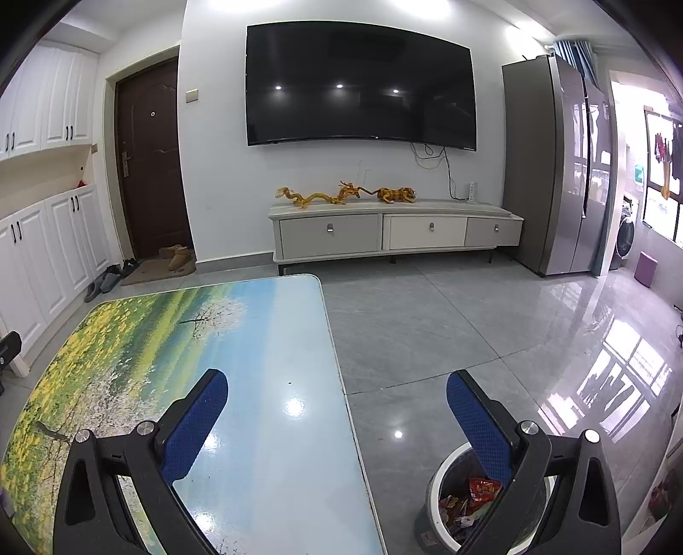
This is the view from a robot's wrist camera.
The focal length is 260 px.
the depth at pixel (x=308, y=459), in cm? 20.6 centimetres
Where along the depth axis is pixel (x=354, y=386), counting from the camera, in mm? 859 millimetres
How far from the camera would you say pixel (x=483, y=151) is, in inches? 62.7 inches
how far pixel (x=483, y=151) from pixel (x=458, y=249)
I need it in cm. 87.2 centimetres
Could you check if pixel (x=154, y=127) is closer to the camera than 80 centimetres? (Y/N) N
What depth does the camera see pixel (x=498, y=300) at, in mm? 1304 millimetres
